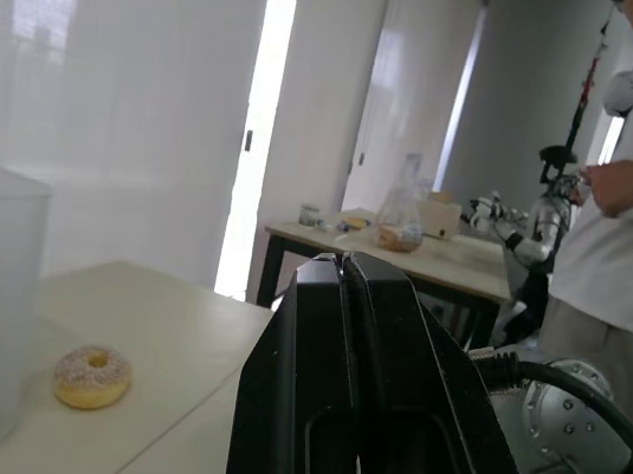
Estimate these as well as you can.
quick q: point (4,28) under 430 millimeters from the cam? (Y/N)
N
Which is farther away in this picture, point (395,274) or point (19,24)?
point (19,24)
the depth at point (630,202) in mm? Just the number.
892
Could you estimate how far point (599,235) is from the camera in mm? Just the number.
976
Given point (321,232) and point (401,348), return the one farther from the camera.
point (321,232)
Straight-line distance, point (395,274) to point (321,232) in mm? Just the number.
1551
